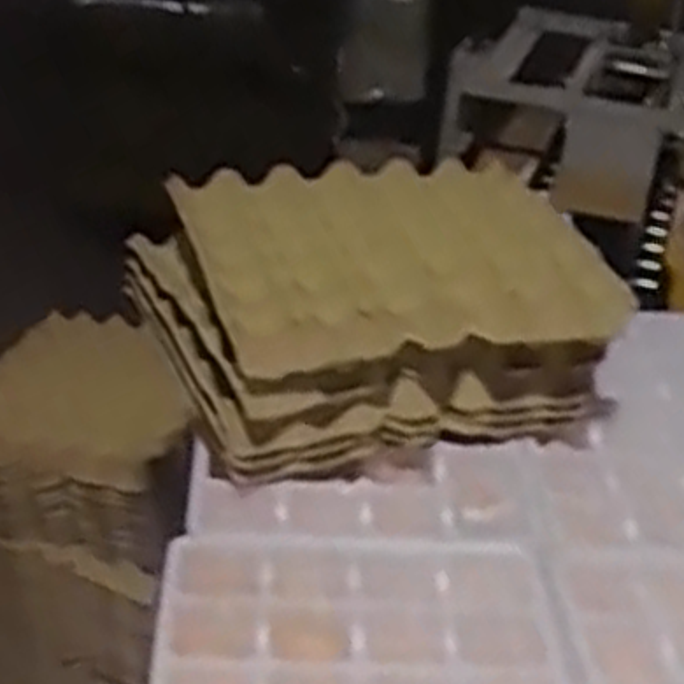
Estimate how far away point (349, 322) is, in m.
0.96
